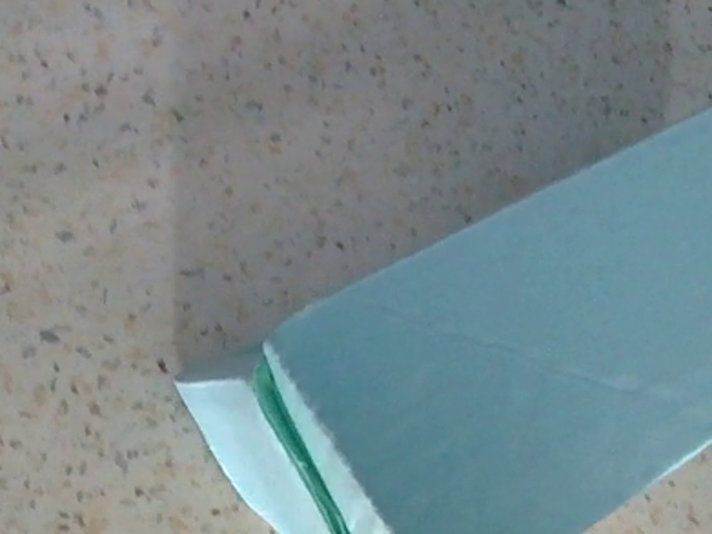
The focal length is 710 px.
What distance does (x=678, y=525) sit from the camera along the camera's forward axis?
220 millimetres

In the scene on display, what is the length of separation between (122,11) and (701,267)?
0.532 ft

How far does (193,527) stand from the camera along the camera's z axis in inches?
6.92

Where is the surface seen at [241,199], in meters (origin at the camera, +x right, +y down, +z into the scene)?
(-0.032, -0.018, 0.197)

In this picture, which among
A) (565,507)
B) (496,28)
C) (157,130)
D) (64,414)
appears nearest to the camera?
(565,507)

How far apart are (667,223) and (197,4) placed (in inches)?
5.87

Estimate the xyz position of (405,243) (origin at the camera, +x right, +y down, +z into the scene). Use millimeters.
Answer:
(14, -7, 210)

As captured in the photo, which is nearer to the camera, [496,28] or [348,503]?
[348,503]

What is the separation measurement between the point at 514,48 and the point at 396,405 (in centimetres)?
17.5

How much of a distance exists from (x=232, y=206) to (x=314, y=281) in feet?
0.10

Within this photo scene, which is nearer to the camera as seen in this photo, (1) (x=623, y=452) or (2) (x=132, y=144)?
(1) (x=623, y=452)

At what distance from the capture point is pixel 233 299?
0.19 meters

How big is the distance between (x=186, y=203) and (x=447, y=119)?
0.274ft

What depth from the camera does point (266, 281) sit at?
19.4 centimetres

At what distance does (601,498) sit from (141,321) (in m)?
0.13

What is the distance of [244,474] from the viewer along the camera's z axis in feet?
0.51

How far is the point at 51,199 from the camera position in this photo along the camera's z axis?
181mm

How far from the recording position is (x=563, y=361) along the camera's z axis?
3.66 inches

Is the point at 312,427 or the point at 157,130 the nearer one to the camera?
the point at 312,427

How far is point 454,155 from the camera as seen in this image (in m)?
0.22

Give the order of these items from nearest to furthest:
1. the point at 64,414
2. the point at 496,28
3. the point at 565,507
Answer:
1. the point at 565,507
2. the point at 64,414
3. the point at 496,28

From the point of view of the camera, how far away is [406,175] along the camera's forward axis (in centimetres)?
21.4

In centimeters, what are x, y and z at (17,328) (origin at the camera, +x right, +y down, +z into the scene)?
(-8.5, 1.5, 17.2)
